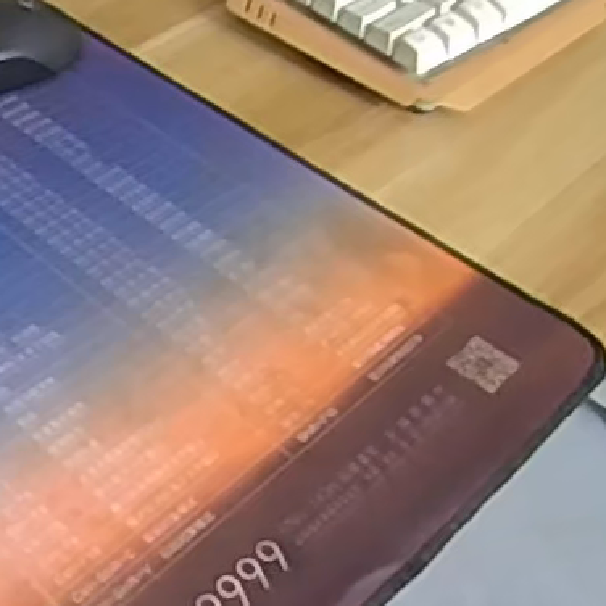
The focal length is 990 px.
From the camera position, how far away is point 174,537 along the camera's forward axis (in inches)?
13.21

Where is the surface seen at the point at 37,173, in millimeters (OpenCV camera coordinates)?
(-126, -61, 462)

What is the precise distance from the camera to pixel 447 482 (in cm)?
36.6

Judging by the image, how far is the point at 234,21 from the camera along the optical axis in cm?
56.7

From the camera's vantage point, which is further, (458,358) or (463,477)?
(458,358)

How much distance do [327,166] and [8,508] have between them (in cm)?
23.6

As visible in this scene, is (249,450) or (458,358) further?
(458,358)

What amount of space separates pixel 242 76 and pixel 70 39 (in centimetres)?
9.3

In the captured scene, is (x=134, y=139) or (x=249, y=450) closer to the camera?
(x=249, y=450)

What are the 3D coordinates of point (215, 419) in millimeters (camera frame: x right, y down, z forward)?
(-34, 45, 373)

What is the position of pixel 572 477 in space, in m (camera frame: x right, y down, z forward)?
(0.350, 0.230, 1.319)

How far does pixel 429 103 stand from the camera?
0.526 meters

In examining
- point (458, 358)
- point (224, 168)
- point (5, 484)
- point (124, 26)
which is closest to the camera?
point (5, 484)

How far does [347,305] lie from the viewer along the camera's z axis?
1.391 ft

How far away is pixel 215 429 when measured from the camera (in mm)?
370

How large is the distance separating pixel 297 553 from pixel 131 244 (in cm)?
16.8

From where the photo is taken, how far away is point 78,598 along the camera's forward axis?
315 millimetres

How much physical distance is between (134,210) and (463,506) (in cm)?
20.0

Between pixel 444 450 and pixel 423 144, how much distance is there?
0.187 m

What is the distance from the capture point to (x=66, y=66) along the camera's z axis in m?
0.513

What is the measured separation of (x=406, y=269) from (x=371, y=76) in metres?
0.137

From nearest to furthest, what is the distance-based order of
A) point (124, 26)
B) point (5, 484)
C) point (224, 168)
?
point (5, 484) → point (224, 168) → point (124, 26)

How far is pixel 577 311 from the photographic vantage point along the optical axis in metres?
0.439
